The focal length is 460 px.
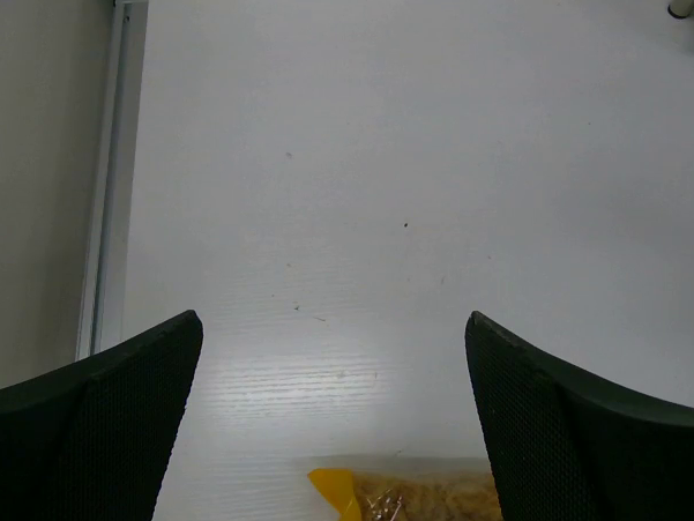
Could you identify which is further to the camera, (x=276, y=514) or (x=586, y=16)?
(x=586, y=16)

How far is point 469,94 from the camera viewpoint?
48.0 centimetres

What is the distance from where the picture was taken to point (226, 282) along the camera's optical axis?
410 mm

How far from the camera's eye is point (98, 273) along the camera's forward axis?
1.425 feet

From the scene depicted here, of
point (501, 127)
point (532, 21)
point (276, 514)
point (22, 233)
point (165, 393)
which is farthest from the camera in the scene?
point (532, 21)

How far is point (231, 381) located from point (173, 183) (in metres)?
0.202

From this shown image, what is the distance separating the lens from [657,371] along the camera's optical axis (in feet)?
1.267

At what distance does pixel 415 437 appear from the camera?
368mm

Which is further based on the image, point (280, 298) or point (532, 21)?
point (532, 21)

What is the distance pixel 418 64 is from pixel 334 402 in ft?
1.189

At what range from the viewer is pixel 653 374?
38.5 cm

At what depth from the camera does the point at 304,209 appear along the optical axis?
0.435 meters

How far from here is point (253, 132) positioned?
1.520ft

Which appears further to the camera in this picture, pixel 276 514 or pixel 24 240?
pixel 24 240

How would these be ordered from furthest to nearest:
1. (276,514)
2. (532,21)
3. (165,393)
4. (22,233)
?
1. (532,21)
2. (22,233)
3. (276,514)
4. (165,393)

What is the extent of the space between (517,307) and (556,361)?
0.323 metres

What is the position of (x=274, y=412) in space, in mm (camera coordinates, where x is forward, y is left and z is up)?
(373, 60, -126)

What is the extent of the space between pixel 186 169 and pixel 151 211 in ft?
0.178

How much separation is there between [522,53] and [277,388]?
0.436 metres

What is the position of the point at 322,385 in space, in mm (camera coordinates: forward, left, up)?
(381, 20, -105)

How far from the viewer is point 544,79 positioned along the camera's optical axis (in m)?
0.488

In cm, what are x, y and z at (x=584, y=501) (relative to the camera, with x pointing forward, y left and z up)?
(7.1, -3.8, -3.9)

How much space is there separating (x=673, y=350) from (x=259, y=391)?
363 mm
